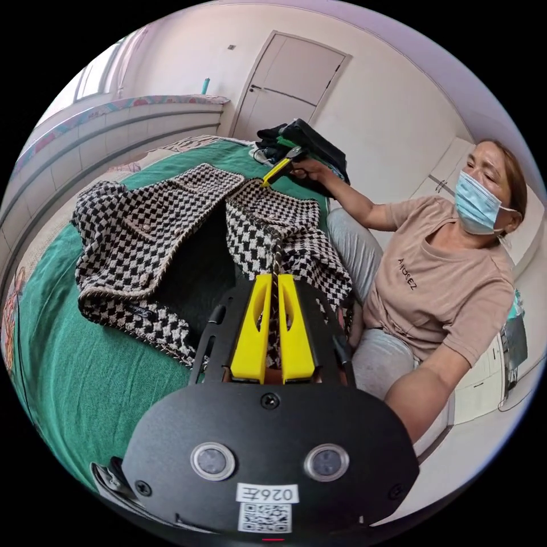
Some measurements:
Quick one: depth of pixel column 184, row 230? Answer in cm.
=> Approximately 32.9 centimetres.
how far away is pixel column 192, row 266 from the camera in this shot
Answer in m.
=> Approximately 0.310 metres.
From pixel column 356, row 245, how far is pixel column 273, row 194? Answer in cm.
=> Approximately 39.7 centimetres.
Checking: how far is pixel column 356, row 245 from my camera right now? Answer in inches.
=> Approximately 22.9 inches.
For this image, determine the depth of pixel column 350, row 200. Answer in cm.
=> Approximately 54.5 centimetres.
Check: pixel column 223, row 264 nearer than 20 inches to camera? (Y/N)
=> Y.
